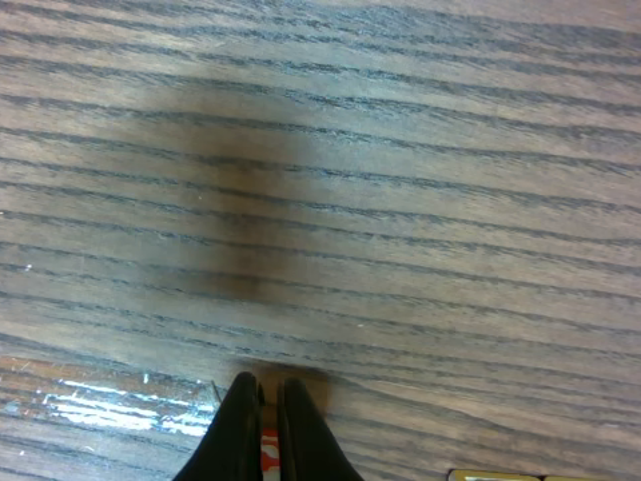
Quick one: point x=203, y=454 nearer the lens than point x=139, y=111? yes
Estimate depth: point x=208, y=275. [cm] 11.8
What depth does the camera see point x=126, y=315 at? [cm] 11.7
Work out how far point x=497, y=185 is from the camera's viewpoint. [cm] 12.6
